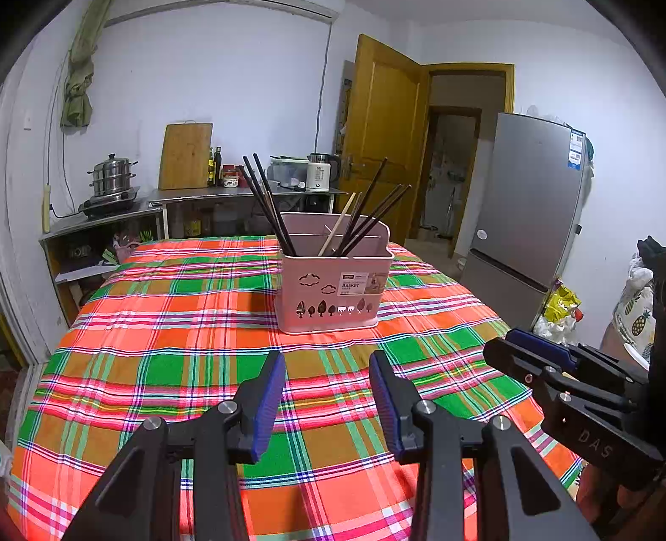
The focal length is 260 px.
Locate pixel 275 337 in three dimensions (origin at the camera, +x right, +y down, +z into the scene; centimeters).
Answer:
(-7.5, 8.5, 32.3)

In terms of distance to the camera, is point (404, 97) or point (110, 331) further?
point (404, 97)

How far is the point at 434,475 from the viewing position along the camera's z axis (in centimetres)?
4.5

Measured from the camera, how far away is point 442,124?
315.4cm

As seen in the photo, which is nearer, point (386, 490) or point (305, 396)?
point (386, 490)

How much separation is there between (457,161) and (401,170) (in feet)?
7.100

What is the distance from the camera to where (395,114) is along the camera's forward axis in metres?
1.723

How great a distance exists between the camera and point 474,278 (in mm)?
1238

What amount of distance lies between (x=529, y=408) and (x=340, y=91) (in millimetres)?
2255

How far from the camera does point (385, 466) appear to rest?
17.7 cm

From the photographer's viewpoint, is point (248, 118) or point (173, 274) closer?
point (173, 274)

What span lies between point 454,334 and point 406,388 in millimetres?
332

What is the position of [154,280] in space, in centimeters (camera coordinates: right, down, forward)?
(-32.3, 1.2, 39.0)

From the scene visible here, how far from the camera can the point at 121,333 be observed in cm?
26.0

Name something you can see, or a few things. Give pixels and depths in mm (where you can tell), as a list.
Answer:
- pale chopstick [341, 216]
- plaid-covered counter [163, 367]: 236 mm
- pink basket [334, 286]: 329 mm

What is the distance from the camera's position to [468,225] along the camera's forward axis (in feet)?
9.533

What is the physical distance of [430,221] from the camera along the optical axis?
386.0 centimetres

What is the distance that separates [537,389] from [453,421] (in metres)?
0.084
